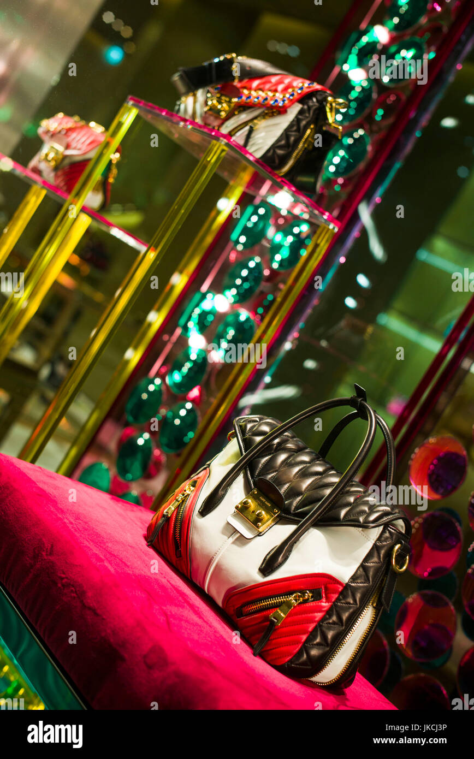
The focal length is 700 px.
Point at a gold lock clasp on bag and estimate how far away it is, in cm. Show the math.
Pixel: (258, 511)
Endpoints: (242, 498), (273, 523)
Span in pixels = √((273 - 242)² + (523 - 498)²) = 40 px
Physical span ≈ 4.1 cm
Distance from the camera = focal length × physical span / span in pixels = 700 × 4.1 / 40 = 71.7 cm
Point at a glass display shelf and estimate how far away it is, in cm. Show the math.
Pixel: (233, 161)
Endpoints: (128, 97), (338, 227)
Span in pixels = √((338 - 128)² + (227 - 97)²) = 247 px
Physical span ≈ 36.3 cm
Distance from the camera = focal length × physical span / span in pixels = 700 × 36.3 / 247 = 102.9 cm
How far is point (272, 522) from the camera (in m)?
0.708
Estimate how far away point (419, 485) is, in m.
1.085
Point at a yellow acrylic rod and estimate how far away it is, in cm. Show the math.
Pixel: (124, 300)
Endpoints: (23, 459), (219, 143)
Span in pixels = √((219 - 23)² + (459 - 143)²) = 372 px
Physical span ≈ 51.9 cm
Distance from the camera = focal length × physical span / span in pixels = 700 × 51.9 / 372 = 97.7 cm
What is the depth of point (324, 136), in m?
1.020
